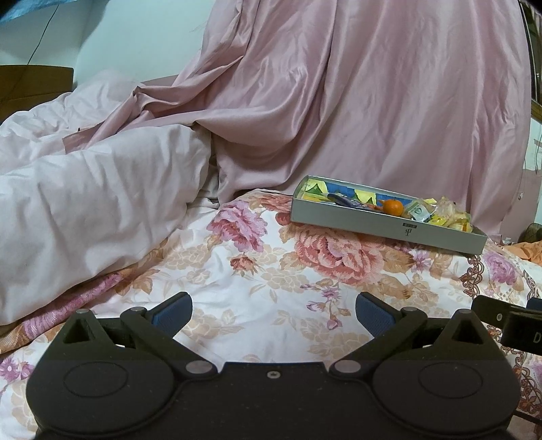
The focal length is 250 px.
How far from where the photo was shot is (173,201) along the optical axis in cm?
37.1

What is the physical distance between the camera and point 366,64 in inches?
23.20

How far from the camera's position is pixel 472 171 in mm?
627

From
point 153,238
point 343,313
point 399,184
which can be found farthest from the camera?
point 399,184

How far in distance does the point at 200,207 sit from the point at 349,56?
51.8 cm

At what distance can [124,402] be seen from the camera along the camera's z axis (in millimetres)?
40

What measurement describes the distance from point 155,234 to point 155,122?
0.701ft

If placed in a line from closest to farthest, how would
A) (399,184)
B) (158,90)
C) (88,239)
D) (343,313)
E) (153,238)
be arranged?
1. (88,239)
2. (343,313)
3. (153,238)
4. (158,90)
5. (399,184)

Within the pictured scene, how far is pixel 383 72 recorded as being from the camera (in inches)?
22.73

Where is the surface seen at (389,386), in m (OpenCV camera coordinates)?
(0.028, 0.037, 0.048)

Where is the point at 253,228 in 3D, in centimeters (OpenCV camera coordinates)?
(-3.5, -0.8, 42.4)

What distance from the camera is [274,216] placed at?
0.42 meters

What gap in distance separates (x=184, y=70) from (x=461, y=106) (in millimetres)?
790

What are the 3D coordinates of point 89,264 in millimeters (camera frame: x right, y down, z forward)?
(-200, 33, 221)

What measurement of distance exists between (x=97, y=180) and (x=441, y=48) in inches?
33.06

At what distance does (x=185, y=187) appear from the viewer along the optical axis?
40.1cm

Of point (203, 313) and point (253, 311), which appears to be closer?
point (203, 313)

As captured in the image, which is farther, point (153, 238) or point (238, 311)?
point (153, 238)

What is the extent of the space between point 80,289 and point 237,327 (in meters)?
0.18

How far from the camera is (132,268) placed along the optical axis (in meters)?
0.29

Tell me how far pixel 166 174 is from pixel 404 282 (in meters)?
0.40

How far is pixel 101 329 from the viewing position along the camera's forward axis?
67mm

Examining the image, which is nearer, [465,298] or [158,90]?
[465,298]
